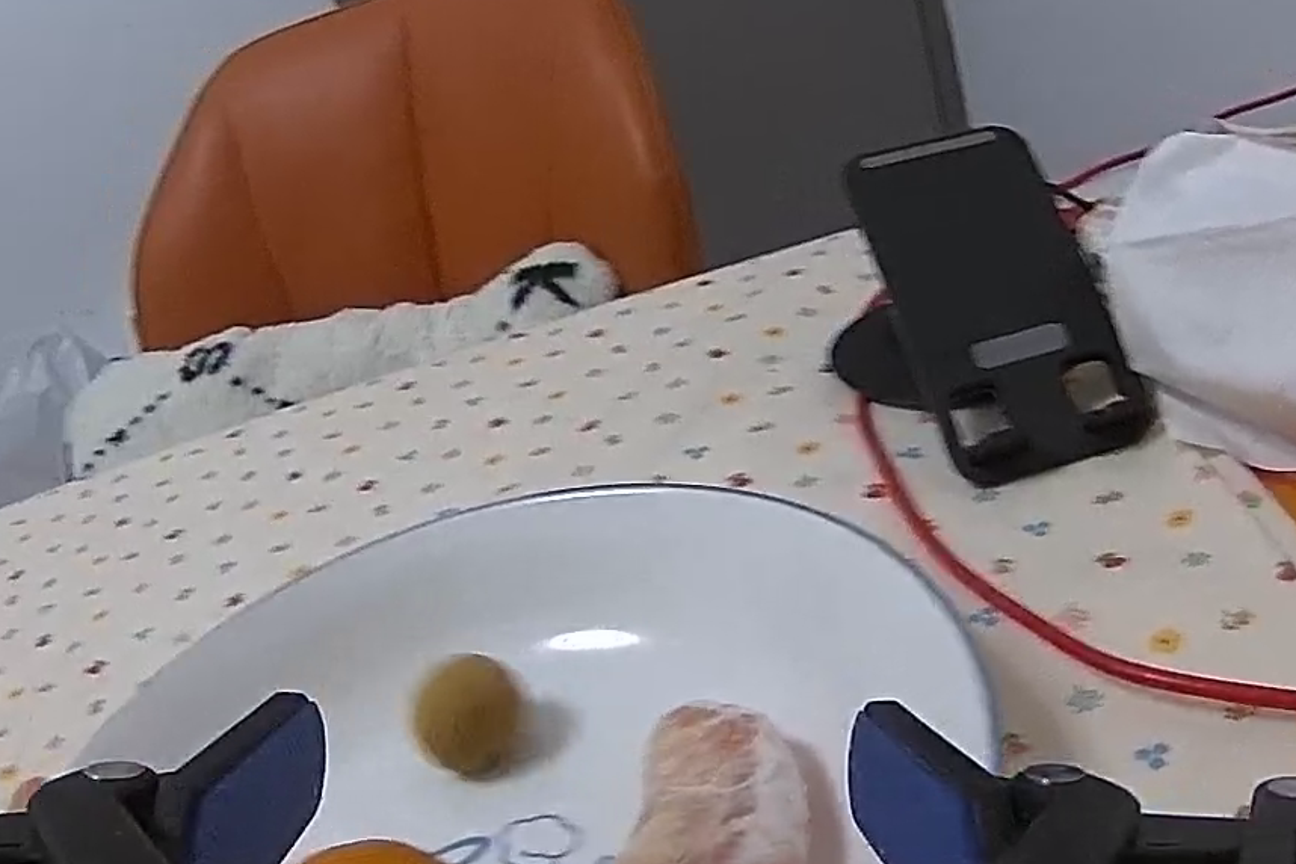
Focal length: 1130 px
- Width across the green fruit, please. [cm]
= 2.8
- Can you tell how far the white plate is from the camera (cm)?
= 27.0
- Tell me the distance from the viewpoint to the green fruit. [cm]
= 24.4
